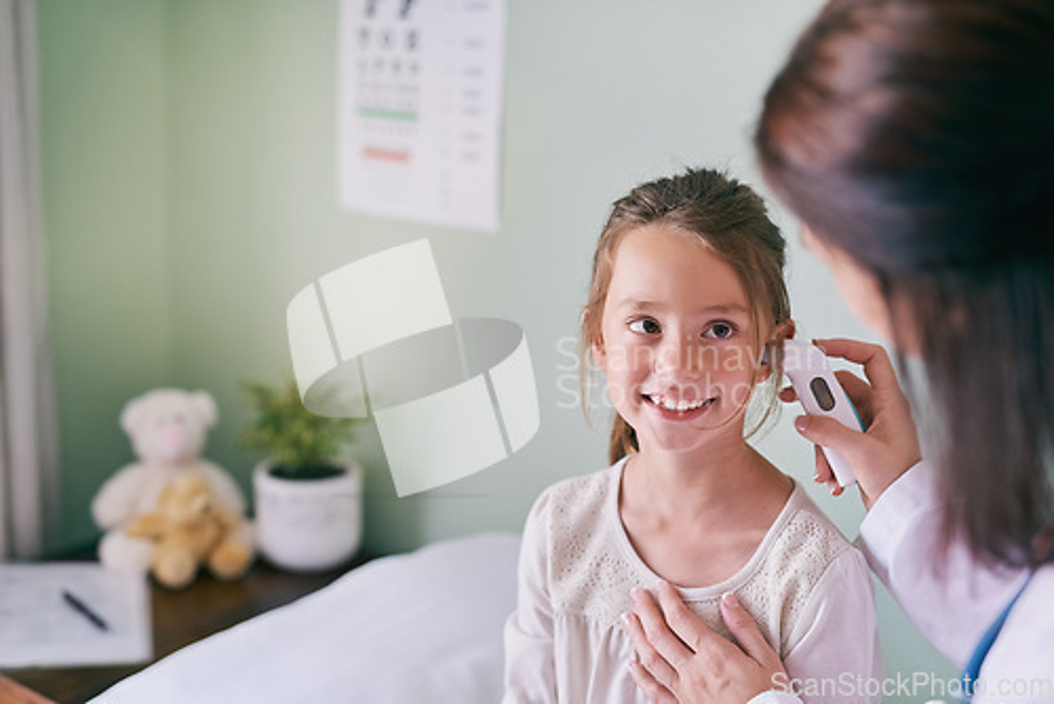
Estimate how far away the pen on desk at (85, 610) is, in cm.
133.0
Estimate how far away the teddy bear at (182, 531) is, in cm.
148.2
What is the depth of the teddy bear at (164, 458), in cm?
156.9
